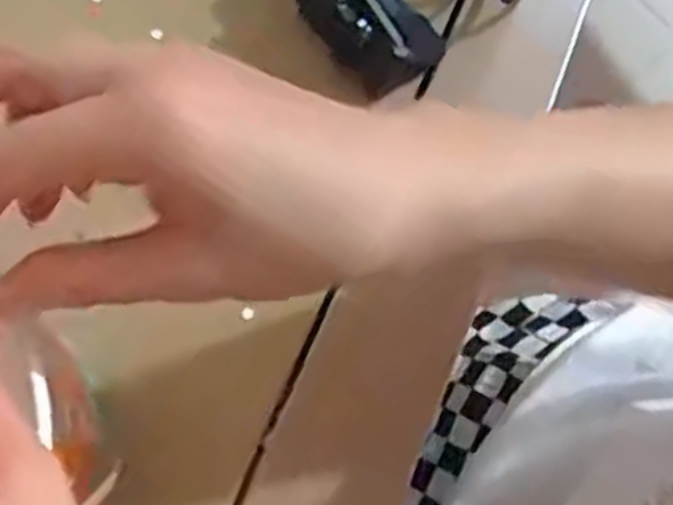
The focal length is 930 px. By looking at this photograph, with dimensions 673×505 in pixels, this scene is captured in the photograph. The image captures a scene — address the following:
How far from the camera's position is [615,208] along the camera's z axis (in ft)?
0.916

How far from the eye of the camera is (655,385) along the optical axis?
0.483 meters

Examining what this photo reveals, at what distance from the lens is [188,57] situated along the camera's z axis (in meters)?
0.242

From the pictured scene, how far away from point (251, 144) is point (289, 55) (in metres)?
0.194

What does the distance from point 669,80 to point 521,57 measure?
19.04 inches

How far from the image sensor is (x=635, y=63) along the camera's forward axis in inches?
46.01

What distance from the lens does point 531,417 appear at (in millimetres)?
519

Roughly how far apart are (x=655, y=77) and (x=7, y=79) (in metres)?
1.072

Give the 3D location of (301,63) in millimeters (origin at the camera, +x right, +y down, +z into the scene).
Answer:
(-16, -85, 411)

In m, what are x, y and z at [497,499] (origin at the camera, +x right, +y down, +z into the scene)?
(0.082, 0.124, 0.482)

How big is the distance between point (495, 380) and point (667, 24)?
726 millimetres

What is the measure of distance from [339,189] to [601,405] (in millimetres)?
308

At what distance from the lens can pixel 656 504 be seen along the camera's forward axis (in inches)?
14.40

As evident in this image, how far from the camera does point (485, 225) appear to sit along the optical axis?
0.252 meters

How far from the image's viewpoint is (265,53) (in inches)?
16.26

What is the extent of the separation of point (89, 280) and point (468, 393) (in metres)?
0.376

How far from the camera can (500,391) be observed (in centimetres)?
56.9

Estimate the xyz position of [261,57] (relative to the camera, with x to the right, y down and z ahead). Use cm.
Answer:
(-3.4, -8.8, 41.4)
